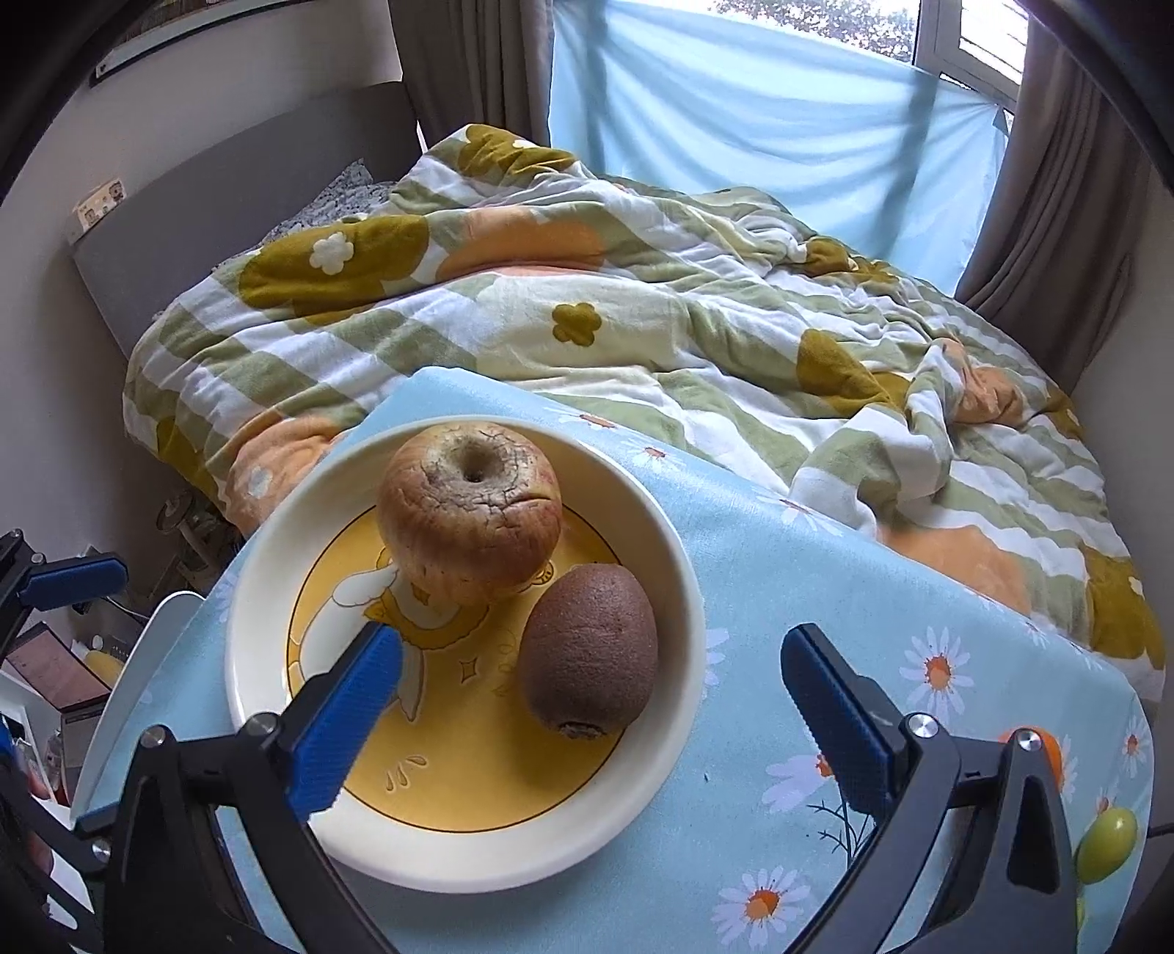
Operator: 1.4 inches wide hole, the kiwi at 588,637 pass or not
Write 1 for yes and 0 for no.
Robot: 0
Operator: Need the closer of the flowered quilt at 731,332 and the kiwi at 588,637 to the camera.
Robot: kiwi
